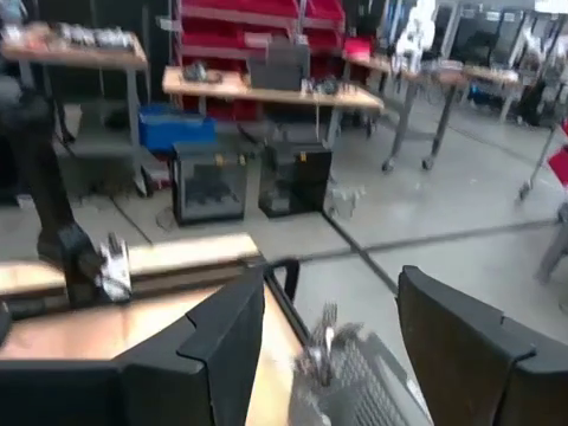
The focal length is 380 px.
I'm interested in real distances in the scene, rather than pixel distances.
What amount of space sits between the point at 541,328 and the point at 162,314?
2163 millimetres

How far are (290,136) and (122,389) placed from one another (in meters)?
3.21

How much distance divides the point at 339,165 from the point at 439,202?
1.05 metres

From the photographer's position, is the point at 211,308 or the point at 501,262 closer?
the point at 211,308

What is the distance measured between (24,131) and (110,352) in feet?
1.23

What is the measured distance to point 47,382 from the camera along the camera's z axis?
0.04 meters

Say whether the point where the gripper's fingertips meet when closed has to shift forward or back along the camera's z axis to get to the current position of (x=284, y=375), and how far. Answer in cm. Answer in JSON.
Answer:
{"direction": "forward", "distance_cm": 54.4}

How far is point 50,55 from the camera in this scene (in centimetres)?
217.4

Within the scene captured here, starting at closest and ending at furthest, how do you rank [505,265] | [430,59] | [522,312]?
[522,312] < [505,265] < [430,59]

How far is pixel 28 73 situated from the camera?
2339 millimetres

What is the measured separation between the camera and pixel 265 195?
112.03 inches

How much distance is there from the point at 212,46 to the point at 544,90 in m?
5.13

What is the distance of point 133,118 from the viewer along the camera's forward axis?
8.454 feet

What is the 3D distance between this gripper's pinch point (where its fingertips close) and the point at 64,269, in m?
0.68

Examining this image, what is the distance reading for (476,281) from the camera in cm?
238.5

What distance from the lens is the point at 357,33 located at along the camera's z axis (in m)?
4.65

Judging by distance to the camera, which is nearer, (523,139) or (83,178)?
(83,178)

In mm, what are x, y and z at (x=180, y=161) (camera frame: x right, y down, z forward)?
(-639, -319, 2393)

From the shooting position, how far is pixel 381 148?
14.872ft

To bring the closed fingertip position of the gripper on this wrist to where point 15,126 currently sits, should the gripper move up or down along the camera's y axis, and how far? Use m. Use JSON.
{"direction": "up", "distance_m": 0.133}

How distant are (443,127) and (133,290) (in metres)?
4.00

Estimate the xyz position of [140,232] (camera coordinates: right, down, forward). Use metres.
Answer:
(-0.899, 0.123, 2.423)

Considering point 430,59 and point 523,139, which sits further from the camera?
point 523,139

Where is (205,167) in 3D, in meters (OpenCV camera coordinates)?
(-0.502, -0.292, 2.477)

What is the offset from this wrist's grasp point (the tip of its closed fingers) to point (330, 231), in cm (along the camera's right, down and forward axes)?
(32.3, 11.2, 262.6)

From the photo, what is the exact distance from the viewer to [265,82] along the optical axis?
3055 millimetres

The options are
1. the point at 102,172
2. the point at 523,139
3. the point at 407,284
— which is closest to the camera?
the point at 407,284
